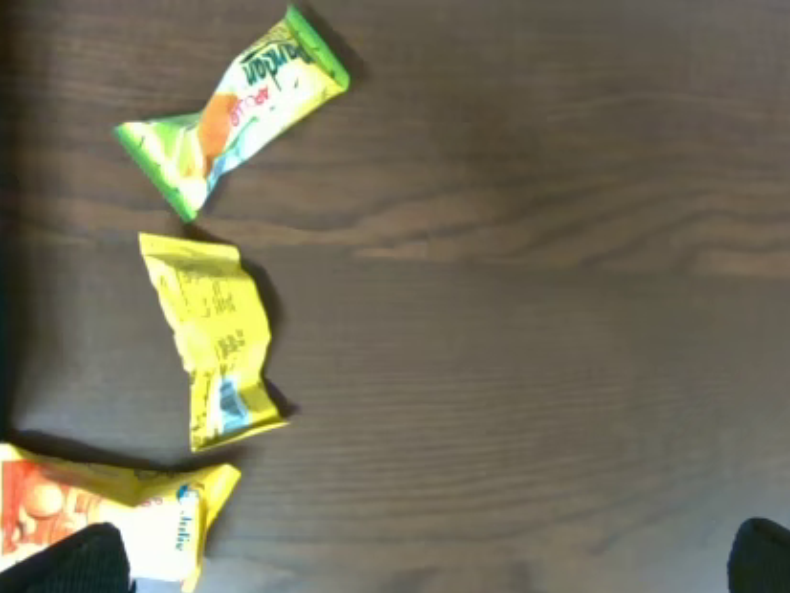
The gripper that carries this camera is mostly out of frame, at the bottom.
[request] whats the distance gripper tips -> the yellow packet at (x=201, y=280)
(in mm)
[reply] 252 mm
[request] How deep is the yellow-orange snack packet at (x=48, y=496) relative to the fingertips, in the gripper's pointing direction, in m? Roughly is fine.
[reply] 0.16 m
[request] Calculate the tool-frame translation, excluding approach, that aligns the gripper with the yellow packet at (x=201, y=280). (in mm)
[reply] 111 mm to the left; 31 mm down
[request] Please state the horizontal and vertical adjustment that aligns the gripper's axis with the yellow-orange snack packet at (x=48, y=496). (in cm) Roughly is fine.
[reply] 17 cm to the left; 11 cm down
